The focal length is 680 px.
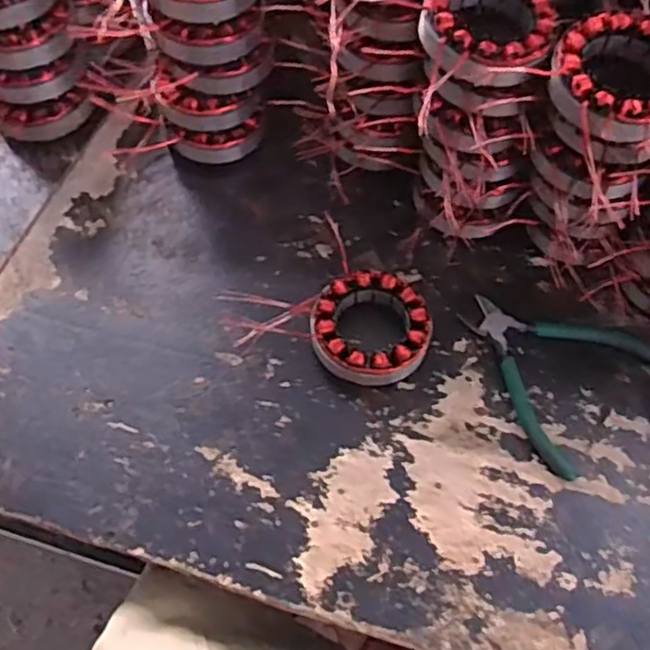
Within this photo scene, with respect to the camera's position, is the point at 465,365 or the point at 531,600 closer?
the point at 531,600

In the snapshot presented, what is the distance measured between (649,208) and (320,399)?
0.279 meters

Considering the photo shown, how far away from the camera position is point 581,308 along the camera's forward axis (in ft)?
1.743

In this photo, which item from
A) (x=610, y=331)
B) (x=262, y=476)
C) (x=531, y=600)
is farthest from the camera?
(x=610, y=331)

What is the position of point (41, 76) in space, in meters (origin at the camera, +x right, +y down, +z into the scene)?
(-0.231, -0.203, 0.573)

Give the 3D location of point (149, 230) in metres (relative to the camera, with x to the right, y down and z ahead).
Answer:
(-0.143, -0.078, 0.571)

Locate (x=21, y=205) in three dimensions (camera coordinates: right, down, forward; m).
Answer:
(-0.249, -0.099, 0.580)

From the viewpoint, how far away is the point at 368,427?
487 mm

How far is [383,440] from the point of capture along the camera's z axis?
1.580 feet

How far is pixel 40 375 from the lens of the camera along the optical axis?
510mm

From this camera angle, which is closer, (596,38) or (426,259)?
(596,38)

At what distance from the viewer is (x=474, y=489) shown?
0.464m

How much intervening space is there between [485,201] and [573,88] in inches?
5.81

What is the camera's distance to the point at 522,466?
47.1cm

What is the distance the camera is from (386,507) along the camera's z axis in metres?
0.457

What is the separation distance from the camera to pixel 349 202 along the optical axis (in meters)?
0.577

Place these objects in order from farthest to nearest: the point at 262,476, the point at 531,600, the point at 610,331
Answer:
the point at 610,331, the point at 262,476, the point at 531,600

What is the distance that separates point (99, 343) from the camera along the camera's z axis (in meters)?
0.522

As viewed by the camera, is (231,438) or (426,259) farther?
(426,259)

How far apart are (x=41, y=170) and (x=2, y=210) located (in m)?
0.049

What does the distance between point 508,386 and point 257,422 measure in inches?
7.32

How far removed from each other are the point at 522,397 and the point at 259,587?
223 millimetres

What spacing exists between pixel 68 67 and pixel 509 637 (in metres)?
0.548
